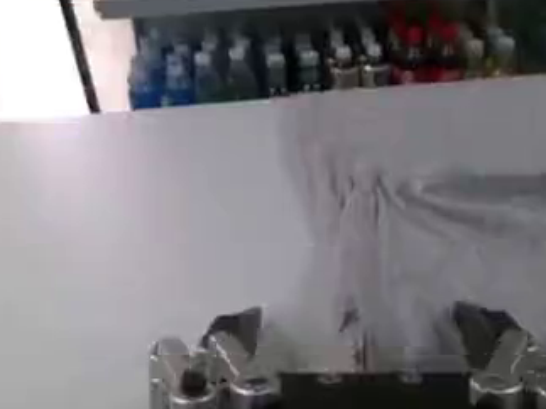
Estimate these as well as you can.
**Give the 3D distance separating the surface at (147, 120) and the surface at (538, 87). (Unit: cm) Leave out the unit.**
29.9

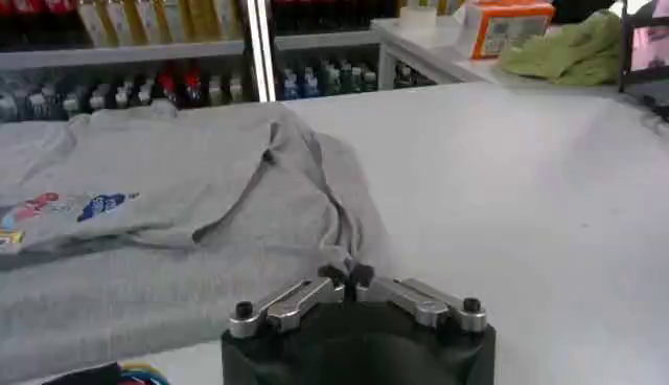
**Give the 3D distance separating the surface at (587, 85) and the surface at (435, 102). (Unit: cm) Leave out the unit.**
26.9

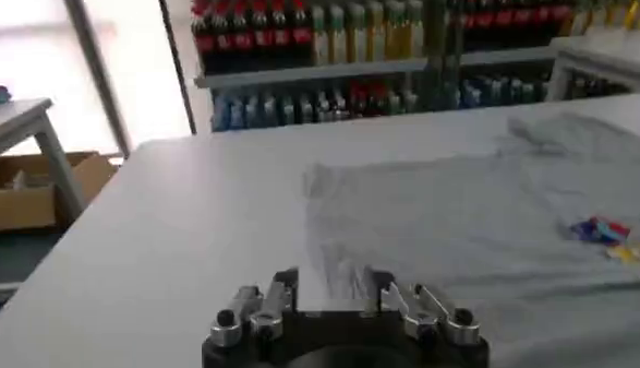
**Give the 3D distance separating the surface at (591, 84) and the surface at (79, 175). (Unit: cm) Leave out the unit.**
240.2

